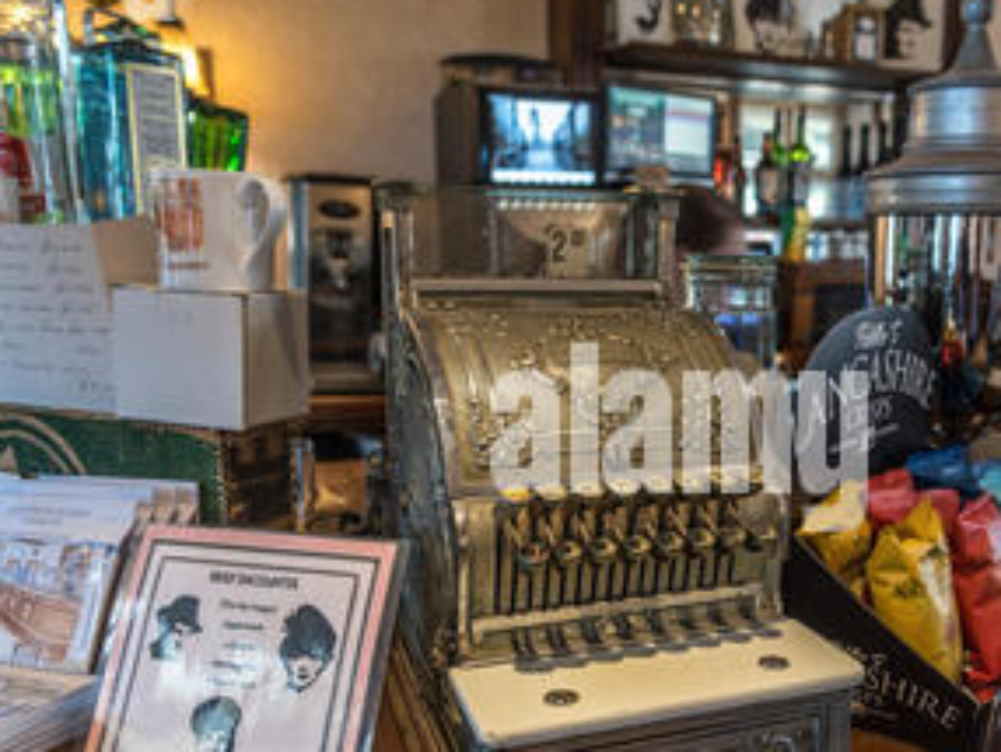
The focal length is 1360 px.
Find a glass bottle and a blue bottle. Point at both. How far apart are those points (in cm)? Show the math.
Glass bottle: pixel (19, 89), depth ≈ 110.1 cm
Blue bottle: pixel (127, 113), depth ≈ 116.9 cm
Offset across the image ≈ 6.0 cm
Depth offset = 116.9 − 110.1 = 6.8 cm
Distance = √(offset across the image² + depth offset²) = √(6.0² + 6.8²) = 9.1 cm
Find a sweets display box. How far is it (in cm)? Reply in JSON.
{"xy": [911, 676], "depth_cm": 105.2}
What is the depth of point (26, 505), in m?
1.015
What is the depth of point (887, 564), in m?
1.075
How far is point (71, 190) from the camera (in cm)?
115.7
